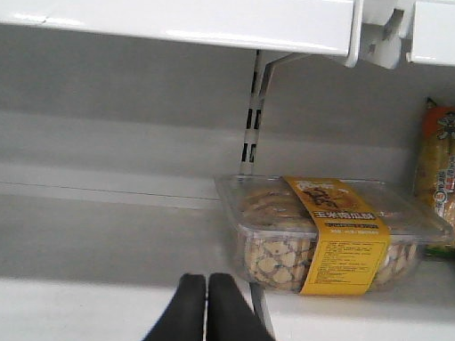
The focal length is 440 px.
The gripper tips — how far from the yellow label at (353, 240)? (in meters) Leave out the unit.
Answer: 0.347
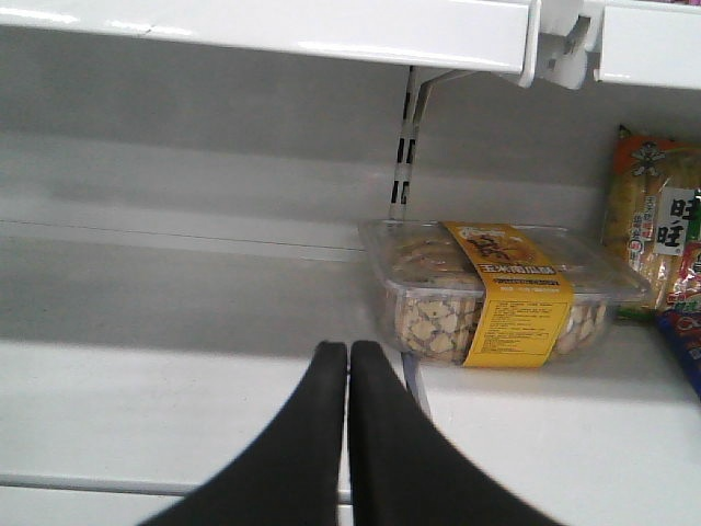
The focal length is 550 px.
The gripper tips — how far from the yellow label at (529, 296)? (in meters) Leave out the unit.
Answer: 0.346
